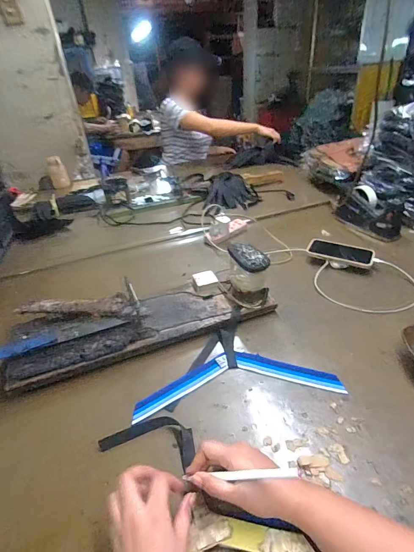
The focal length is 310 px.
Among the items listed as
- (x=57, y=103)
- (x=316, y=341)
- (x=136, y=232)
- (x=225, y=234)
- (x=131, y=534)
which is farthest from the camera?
(x=57, y=103)

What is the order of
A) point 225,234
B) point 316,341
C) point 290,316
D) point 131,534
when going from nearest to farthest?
point 131,534
point 316,341
point 290,316
point 225,234

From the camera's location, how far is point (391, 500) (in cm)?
37.4

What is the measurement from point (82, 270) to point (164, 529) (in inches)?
29.07

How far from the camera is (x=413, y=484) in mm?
382

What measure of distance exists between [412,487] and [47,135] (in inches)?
73.11

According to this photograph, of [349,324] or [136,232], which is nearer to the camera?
[349,324]

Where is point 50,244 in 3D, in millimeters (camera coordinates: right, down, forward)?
(-509, -102, 1003)

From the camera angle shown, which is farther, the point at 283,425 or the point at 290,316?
the point at 290,316

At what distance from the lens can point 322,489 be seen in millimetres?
331

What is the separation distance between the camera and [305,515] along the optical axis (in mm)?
321

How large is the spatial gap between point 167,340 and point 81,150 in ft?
4.790

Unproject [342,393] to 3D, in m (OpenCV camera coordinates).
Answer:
(0.214, 0.186, 0.488)

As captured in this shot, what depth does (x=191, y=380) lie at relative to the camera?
20.98 inches

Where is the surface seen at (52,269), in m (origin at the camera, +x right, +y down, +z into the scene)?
(-0.452, -0.018, 0.903)

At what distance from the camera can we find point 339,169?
108.3 cm

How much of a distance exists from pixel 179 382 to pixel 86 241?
2.232 ft

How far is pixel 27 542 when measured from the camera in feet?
1.220

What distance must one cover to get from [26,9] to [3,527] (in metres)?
1.807

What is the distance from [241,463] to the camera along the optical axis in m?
0.362

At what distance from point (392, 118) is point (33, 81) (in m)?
1.519

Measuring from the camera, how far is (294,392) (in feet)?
1.623

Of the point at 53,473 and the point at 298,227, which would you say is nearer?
the point at 53,473
